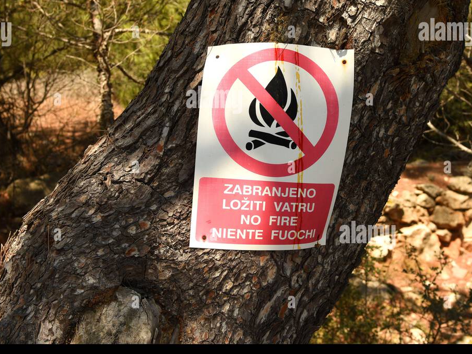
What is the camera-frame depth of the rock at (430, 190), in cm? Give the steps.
Opposite edges: (418, 184), (439, 196)
True span across the line of sight ≈ 30.9 cm
Span in pixels = √((439 − 418)² + (196 − 184)²) = 24 px
Focal length ≈ 520 px
Depth = focal length × true span ÷ span in pixels = 520 × 30.9 ÷ 24 = 669.5 cm
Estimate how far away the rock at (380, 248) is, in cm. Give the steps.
Opposite edges: (367, 244), (394, 244)
True span across the line of sight ≈ 29.3 cm
Span in pixels = 394 − 367 = 27 px
Depth = focal length × true span ÷ span in pixels = 520 × 29.3 ÷ 27 = 564.3 cm
